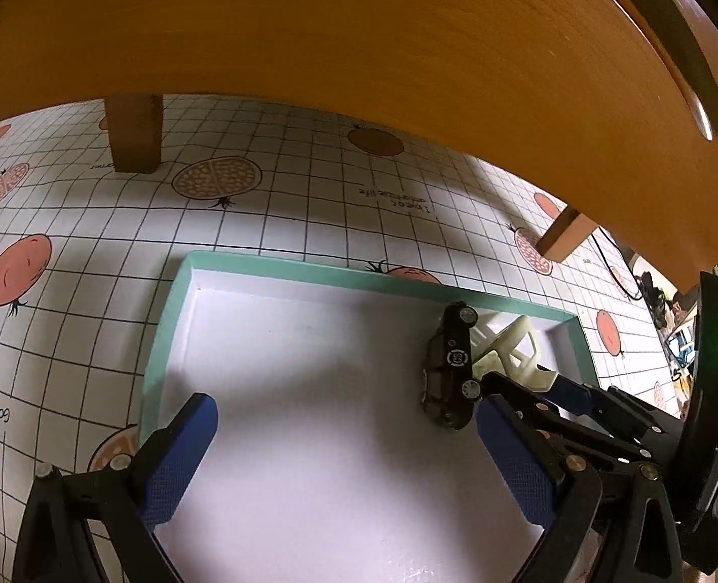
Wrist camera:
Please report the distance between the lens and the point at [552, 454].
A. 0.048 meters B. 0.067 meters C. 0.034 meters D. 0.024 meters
B
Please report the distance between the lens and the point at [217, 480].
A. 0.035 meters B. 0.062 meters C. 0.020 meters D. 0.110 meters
D
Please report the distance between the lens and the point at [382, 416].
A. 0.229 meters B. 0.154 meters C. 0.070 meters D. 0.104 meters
B
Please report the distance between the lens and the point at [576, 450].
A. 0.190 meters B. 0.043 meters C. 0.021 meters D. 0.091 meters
D
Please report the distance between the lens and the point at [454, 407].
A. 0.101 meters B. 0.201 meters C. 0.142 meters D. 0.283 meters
C
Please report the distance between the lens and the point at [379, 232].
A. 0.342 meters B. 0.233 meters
B
